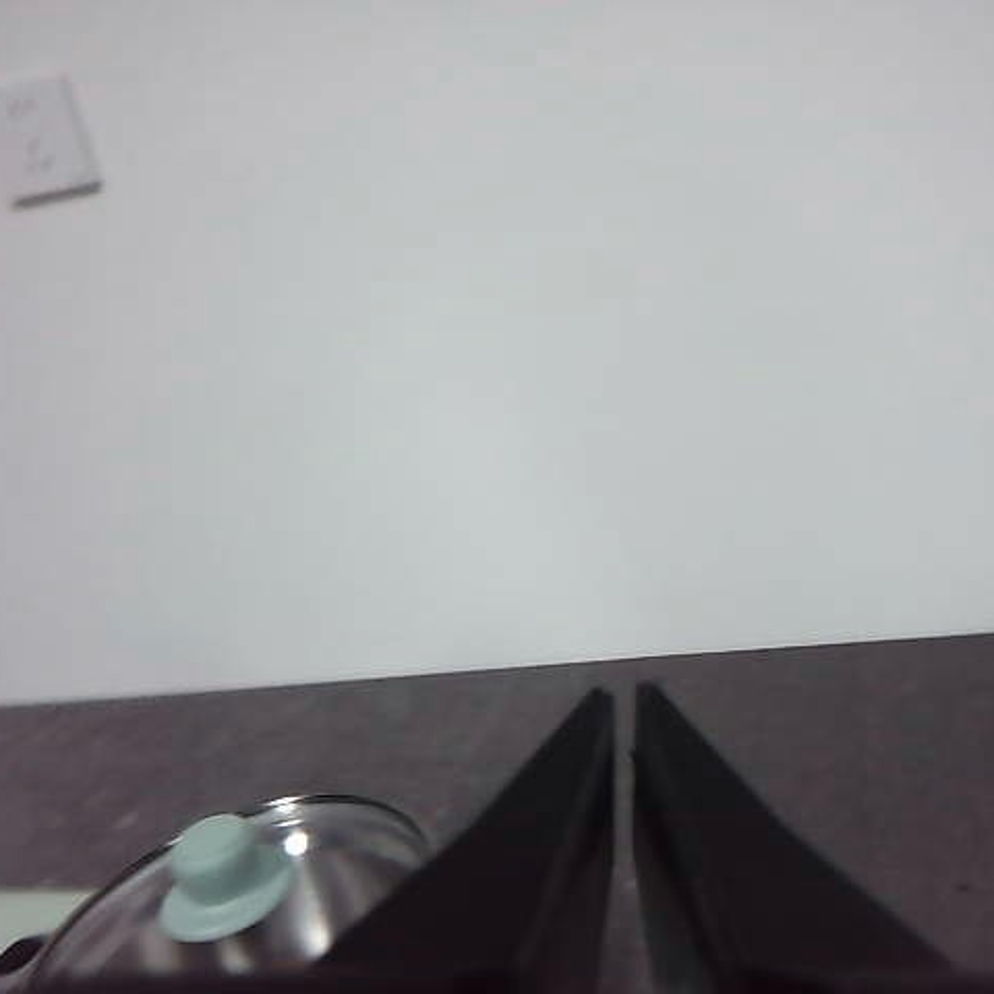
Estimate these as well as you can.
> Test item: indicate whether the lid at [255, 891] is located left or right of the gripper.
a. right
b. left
b
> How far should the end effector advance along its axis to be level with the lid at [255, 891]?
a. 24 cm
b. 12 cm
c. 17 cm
c
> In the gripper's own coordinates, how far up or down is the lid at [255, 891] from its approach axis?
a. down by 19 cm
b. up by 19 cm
a
